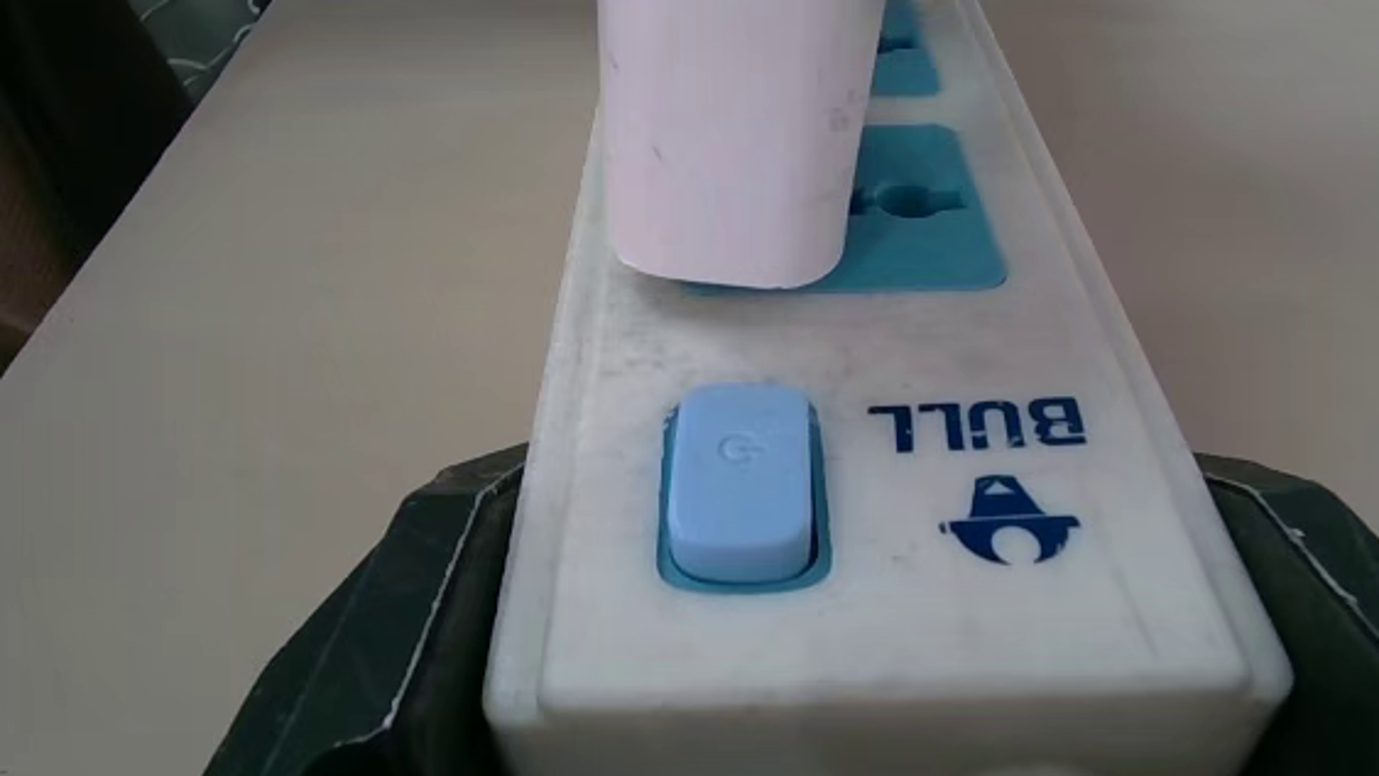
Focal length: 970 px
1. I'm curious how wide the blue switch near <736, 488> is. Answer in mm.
About 12 millimeters, judging by the image.
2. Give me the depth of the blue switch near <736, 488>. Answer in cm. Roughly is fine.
Roughly 7 centimeters.
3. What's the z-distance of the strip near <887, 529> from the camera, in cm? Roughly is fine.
7 centimeters.
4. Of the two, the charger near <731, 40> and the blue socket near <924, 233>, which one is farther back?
That's the blue socket.
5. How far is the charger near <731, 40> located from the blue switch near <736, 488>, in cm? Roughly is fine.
They're about 4 centimeters apart.
